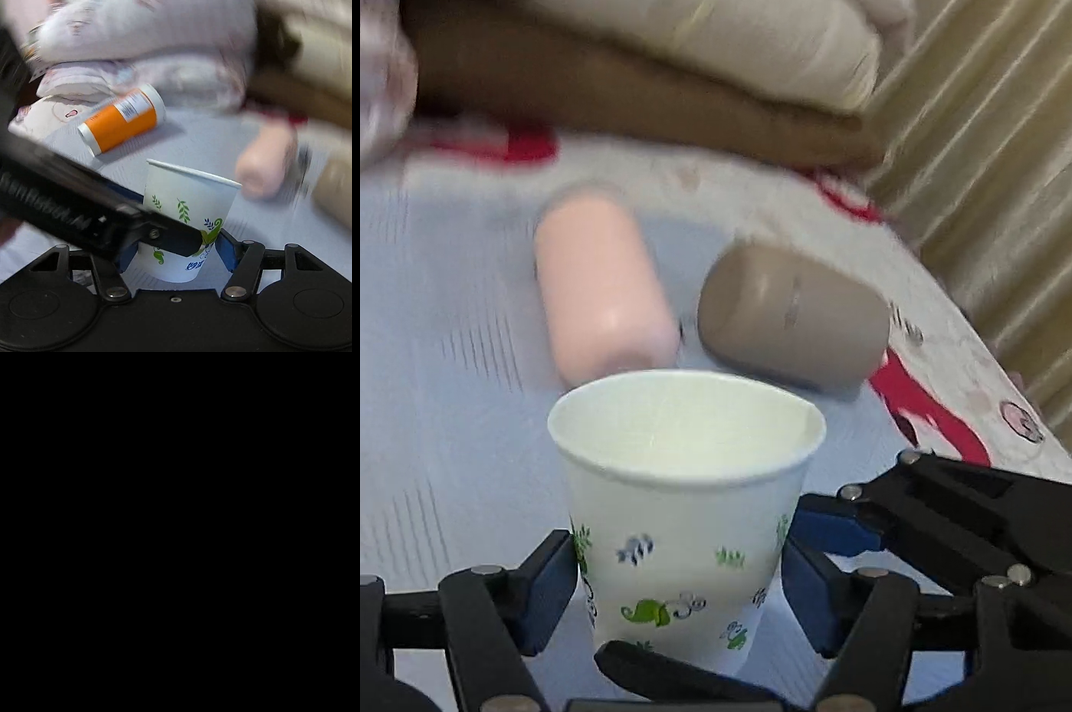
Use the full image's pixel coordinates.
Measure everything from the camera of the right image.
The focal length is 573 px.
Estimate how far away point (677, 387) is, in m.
0.161
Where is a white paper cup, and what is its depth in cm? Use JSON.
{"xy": [684, 521], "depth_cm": 11.6}
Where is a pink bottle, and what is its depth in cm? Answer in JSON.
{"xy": [601, 291], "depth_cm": 25.7}
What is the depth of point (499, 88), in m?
0.415
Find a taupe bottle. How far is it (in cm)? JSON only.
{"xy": [791, 321], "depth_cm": 31.5}
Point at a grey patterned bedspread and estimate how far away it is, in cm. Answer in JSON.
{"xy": [360, 413], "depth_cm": 21.5}
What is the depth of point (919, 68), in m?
1.000
